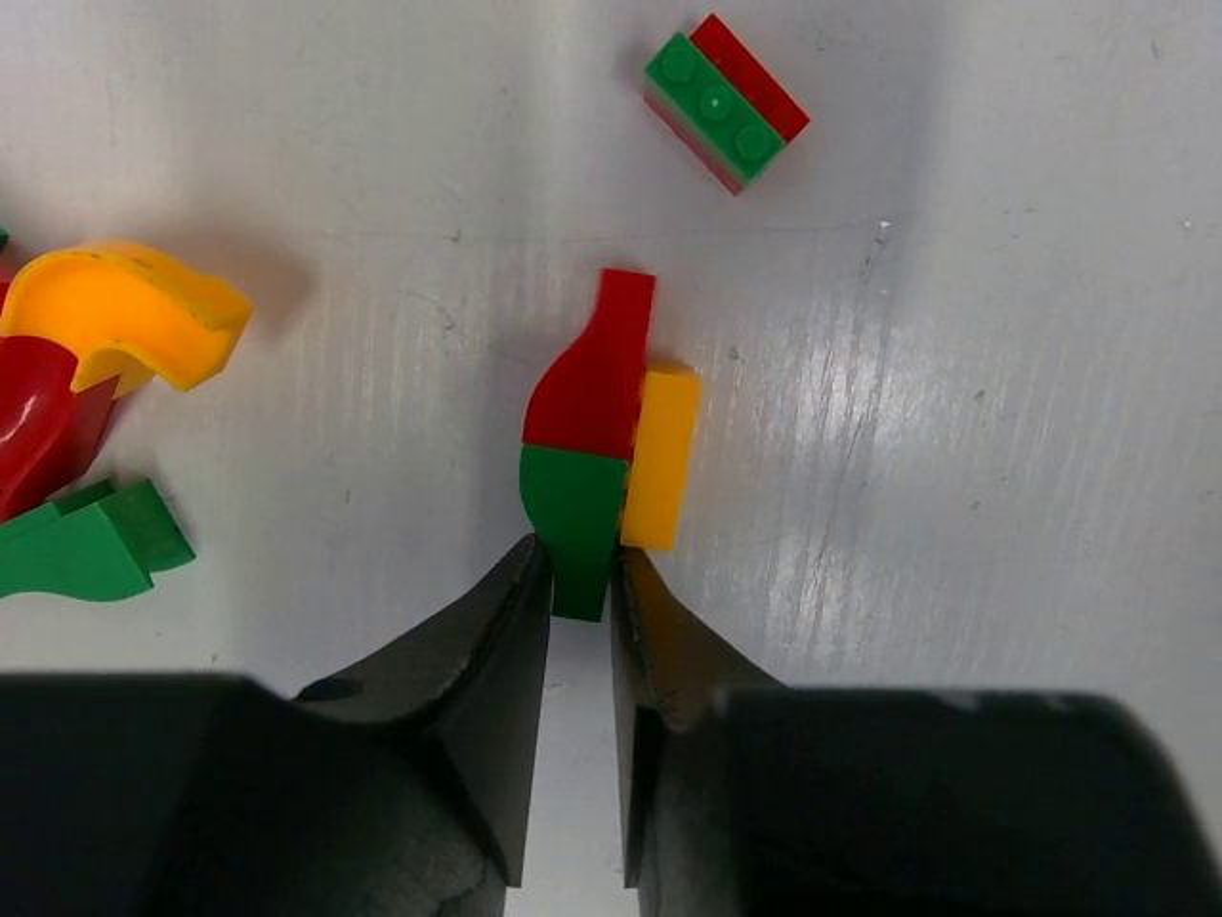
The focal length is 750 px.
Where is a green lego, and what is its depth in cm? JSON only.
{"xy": [569, 488], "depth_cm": 13.3}
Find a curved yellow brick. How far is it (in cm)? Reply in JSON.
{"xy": [138, 316], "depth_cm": 11.5}
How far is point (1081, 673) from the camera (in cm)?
15.7
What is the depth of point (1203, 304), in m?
0.138
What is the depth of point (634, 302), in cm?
12.9
